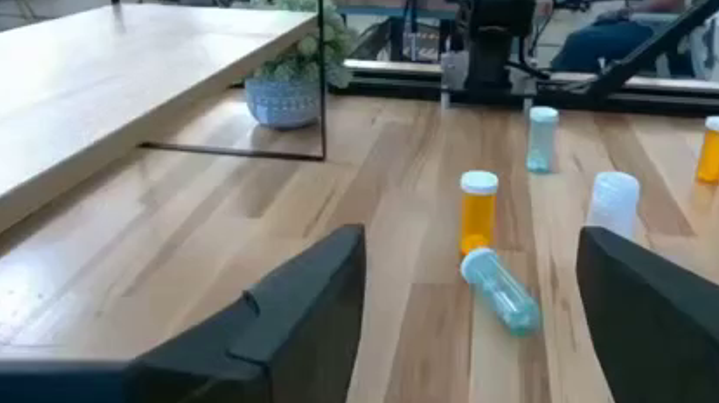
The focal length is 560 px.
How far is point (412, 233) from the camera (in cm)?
44.8
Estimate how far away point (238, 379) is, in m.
0.05
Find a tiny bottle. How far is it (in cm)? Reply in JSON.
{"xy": [502, 292], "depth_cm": 36.0}
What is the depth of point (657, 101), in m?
0.72
